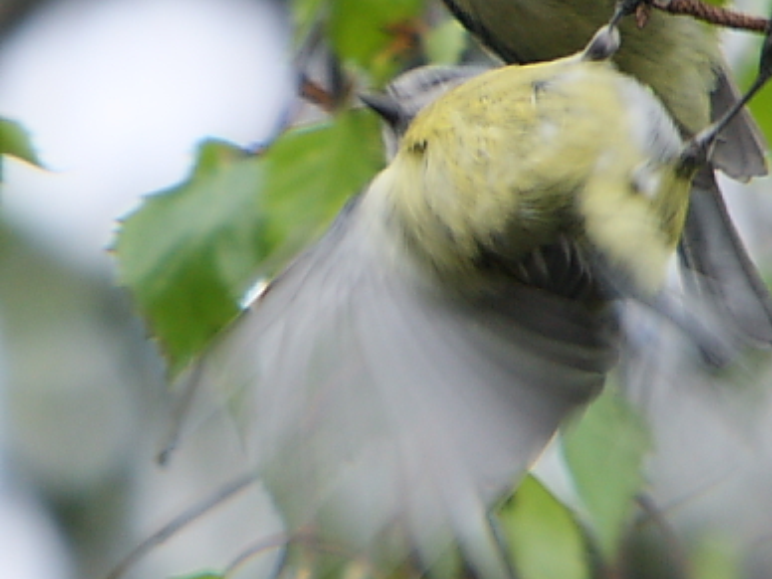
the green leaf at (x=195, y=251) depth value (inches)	17
